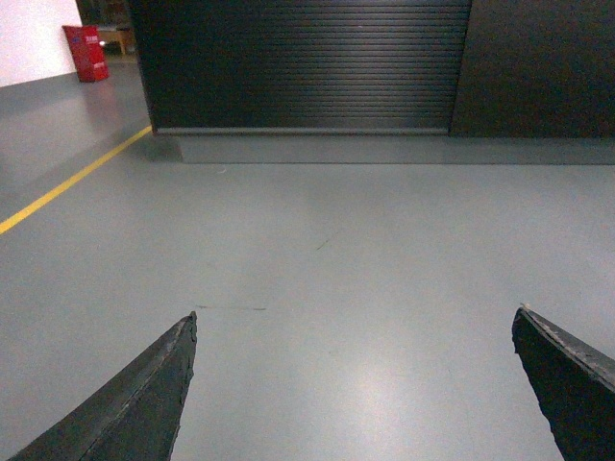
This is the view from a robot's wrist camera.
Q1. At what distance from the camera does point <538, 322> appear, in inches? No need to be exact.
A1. About 4 in.

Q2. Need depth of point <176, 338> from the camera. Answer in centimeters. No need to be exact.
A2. I'd estimate 9 cm.

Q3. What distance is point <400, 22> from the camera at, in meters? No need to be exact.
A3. The camera is 1.47 m from point <400, 22>.

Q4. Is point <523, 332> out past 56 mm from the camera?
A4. Yes.

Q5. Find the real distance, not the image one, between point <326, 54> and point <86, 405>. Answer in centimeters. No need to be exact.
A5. 167 cm

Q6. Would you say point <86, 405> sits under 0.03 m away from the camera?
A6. No.

